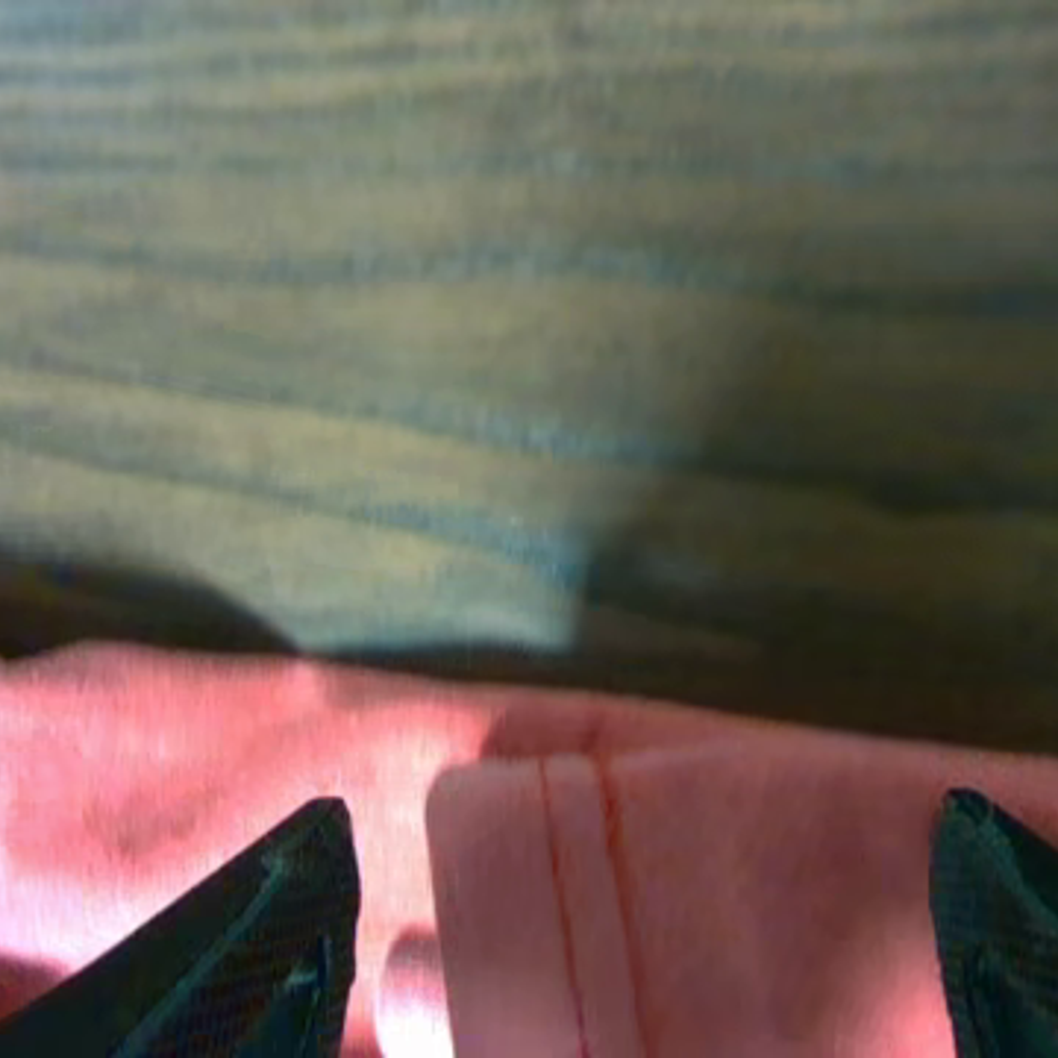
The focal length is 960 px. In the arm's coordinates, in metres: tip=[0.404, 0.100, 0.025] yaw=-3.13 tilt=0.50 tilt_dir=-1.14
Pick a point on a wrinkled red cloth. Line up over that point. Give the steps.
Wrinkled red cloth: pixel (642, 865)
Going straight down, the gripper lands at: (680, 809)
Error right in the picture ≈ -0.005 m
Error up in the picture ≈ -0.007 m
Picture right, in the arm's axes = (cos(yaw), sin(yaw)) = (cos(-3.13), sin(-3.13)) = (-1.000, -0.012)
Picture up, in the arm's axes = (-sin(yaw), cos(yaw)) = (0.012, -1.000)
Move = error right × picture right + error up × picture up = -0.005 × (-1.000, -0.012) + (-0.007) × (0.012, -1.000) = (0.005, 0.007) m
Target = tip + move = (0.404, 0.100) + (0.005, 0.007) = (0.409, 0.107) m
Distance to move = √(0.005² + 0.007²) = 0.009 m
Lined up already (within 0.02 m)? 0.009 < 0.02, so yes
